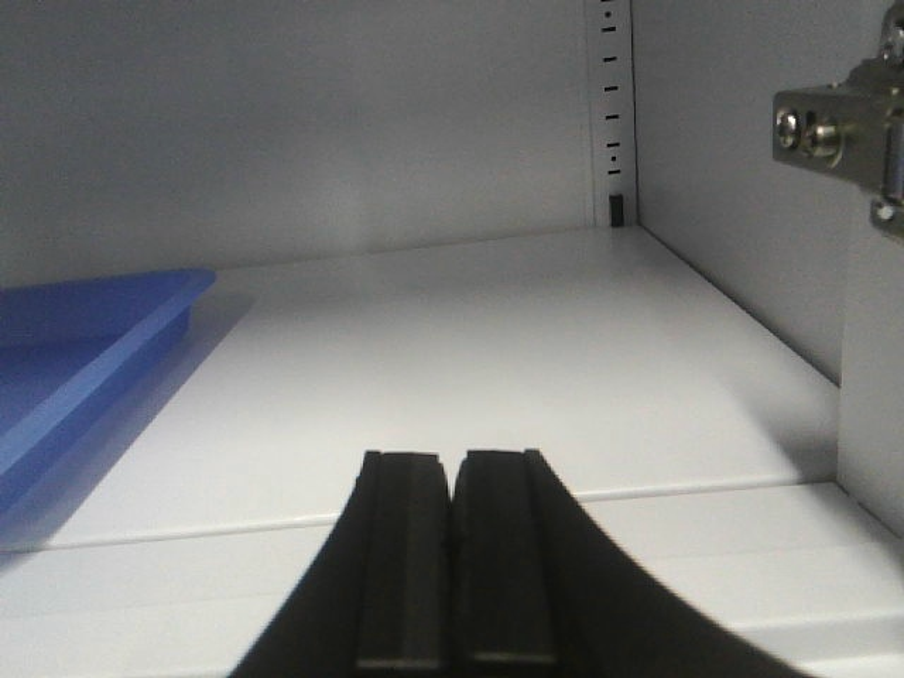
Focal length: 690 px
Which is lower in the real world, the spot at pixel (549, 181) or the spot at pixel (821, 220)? It's the spot at pixel (549, 181).
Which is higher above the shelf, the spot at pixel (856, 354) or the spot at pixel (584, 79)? It's the spot at pixel (584, 79).
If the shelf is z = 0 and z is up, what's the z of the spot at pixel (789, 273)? Its height is 30 millimetres.
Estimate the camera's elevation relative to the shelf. The camera is at 128 millimetres.
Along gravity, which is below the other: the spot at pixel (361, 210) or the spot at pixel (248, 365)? It's the spot at pixel (248, 365).
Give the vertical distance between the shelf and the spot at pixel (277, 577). Its height is 0 millimetres.
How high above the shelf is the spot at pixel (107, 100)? Its height is 126 millimetres.
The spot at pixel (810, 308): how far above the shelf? It's 20 millimetres up.
